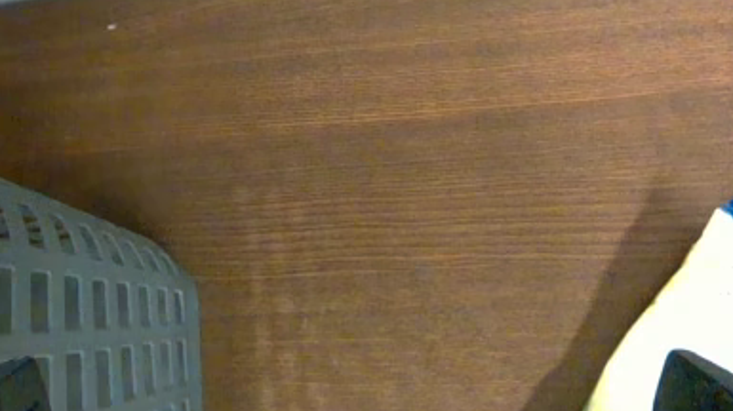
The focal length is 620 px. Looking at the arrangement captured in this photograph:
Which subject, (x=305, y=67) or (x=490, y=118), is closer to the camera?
(x=490, y=118)

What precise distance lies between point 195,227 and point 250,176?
57mm

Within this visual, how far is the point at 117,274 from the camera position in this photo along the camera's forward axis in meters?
0.355

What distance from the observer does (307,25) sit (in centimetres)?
46.8

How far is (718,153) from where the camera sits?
1.266 feet

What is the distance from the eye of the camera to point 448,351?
0.408m

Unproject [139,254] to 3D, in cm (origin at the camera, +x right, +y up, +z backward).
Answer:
(-14.6, -3.1, -39.9)

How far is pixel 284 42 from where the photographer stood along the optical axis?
47.1cm

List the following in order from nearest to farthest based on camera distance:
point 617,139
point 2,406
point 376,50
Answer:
point 2,406, point 617,139, point 376,50

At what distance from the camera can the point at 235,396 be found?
0.437 meters

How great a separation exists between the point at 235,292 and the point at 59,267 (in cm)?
15.8

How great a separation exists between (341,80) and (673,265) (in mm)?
254

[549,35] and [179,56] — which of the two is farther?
[179,56]

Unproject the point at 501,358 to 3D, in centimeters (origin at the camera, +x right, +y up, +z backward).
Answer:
(8.6, -9.7, -39.9)

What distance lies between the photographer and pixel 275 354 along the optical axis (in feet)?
1.428

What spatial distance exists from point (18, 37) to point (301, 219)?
32.3 cm

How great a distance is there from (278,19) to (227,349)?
251 mm

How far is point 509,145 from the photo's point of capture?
0.418m

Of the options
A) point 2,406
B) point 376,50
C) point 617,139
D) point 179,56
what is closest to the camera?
point 2,406

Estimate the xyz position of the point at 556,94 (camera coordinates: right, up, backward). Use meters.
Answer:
(0.128, 0.075, -0.415)

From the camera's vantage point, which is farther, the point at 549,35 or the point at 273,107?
the point at 273,107

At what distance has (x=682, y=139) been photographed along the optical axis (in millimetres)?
392

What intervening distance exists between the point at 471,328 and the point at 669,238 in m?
0.135
